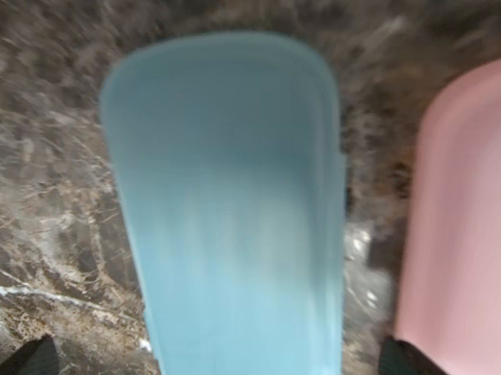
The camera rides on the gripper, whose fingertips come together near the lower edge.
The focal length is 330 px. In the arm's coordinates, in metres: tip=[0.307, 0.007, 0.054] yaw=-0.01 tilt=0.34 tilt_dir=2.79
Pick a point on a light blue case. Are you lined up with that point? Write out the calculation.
Light blue case: at (219, 107)
Going straight down, the gripper lands at: (255, 269)
Error right in the picture ≈ -0.014 m
Error up in the picture ≈ 0.061 m
Picture right, in the arm's axes = (cos(yaw), sin(yaw)) = (cos(-0.01), sin(-0.01)) = (1.000, -0.010)
Picture up, in the arm's axes = (-sin(yaw), cos(yaw)) = (0.010, 1.000)
Move = error right × picture right + error up × picture up = -0.014 × (1.000, -0.010) + 0.061 × (0.010, 1.000) = (-0.013, 0.061) m
Target = tip + move = (0.307, 0.007) + (-0.013, 0.061) = (0.294, 0.068) m
Distance to move = √((-0.013)² + 0.061²) = 0.062 m
Lined up (within 0.02 m)? 0.062 ≥ 0.02, so no
